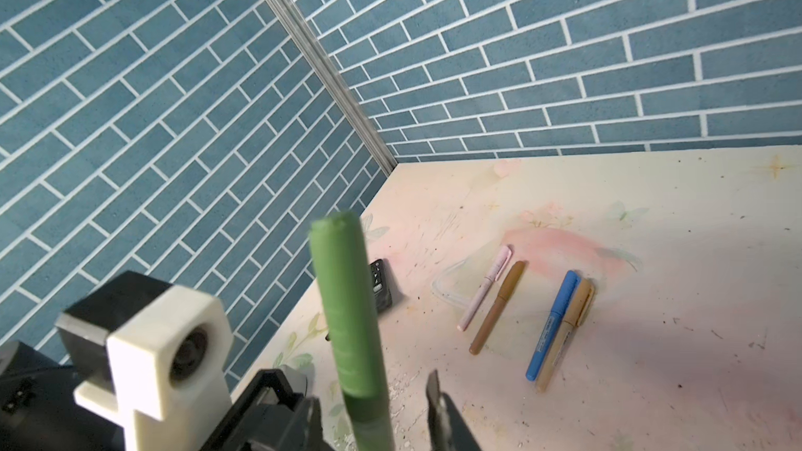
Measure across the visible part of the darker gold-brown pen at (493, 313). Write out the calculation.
Actual span ≈ 14.1 cm
Edge pixels: (473, 354), (521, 260)
Span in pixels = √((521 − 473)² + (354 − 260)²) = 106 px
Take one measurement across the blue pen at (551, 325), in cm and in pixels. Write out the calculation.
Actual span ≈ 13.7 cm
Edge pixels: (528, 378), (575, 272)
Span in pixels = √((575 − 528)² + (378 − 272)²) = 116 px
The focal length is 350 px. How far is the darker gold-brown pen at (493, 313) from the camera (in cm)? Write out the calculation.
Depth = focal length × actual span ÷ span in pixels = 350 × 14.1 ÷ 106 = 46.6 cm
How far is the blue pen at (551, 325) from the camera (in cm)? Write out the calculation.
Depth = focal length × actual span ÷ span in pixels = 350 × 13.7 ÷ 116 = 41.3 cm
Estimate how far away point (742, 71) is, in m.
0.390
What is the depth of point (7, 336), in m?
0.529
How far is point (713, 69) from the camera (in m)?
0.406
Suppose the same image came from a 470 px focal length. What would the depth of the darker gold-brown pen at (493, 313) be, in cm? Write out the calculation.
Depth = focal length × actual span ÷ span in pixels = 470 × 14.1 ÷ 106 = 62.5 cm
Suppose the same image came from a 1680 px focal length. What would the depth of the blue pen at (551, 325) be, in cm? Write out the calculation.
Depth = focal length × actual span ÷ span in pixels = 1680 × 13.7 ÷ 116 = 198.4 cm
